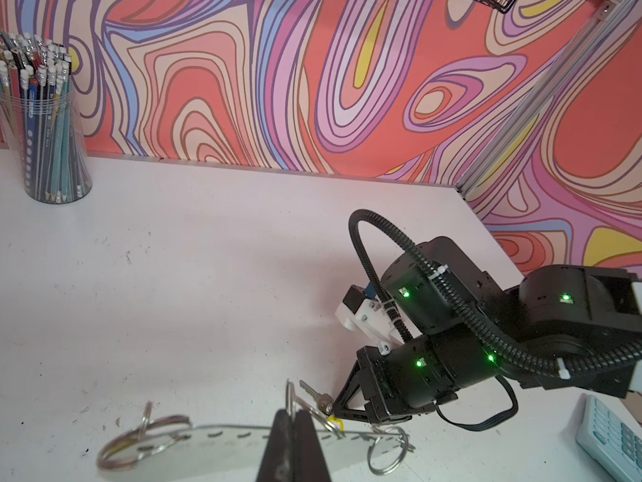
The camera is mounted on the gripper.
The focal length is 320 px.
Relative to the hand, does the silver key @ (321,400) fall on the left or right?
right
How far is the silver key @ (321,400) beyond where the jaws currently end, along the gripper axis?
about 0.214 metres
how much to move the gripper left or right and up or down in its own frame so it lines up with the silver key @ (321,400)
0.042 metres to the right; 0.247 metres down
